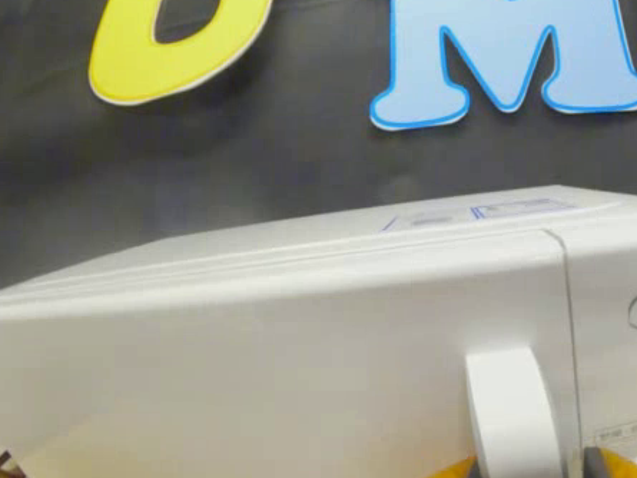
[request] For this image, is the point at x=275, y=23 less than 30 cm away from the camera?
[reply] nope
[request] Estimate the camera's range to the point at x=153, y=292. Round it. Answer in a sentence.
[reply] The camera's distance to the point at x=153, y=292 comes out to 15 cm.
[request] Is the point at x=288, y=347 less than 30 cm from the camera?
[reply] yep
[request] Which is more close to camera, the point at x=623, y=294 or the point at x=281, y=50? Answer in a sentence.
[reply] When the point at x=623, y=294 and the point at x=281, y=50 are compared by distance to the camera, the closer is the point at x=623, y=294.
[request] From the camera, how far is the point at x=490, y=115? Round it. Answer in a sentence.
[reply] The distance from the camera to the point at x=490, y=115 is 49 cm.
